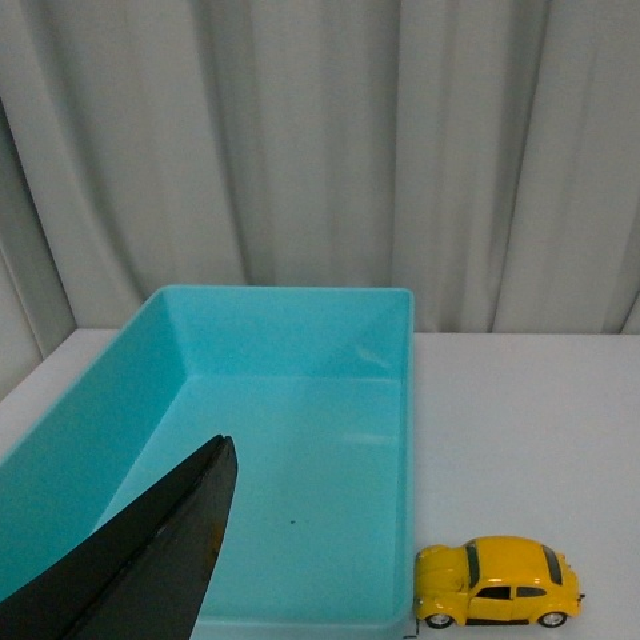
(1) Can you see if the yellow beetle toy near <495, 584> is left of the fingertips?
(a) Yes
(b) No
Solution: b
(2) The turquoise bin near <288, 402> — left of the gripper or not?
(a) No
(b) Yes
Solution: b
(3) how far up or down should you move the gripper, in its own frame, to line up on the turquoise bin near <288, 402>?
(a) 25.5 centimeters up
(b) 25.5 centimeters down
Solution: b
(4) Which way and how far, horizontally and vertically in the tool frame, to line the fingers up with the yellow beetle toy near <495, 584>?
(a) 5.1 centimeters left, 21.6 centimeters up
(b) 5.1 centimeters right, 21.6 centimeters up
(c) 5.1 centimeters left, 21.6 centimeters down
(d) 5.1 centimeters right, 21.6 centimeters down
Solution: d
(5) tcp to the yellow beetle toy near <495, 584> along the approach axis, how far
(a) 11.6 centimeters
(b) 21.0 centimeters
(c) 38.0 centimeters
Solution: a
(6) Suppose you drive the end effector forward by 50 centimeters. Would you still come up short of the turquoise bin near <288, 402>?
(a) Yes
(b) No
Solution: b
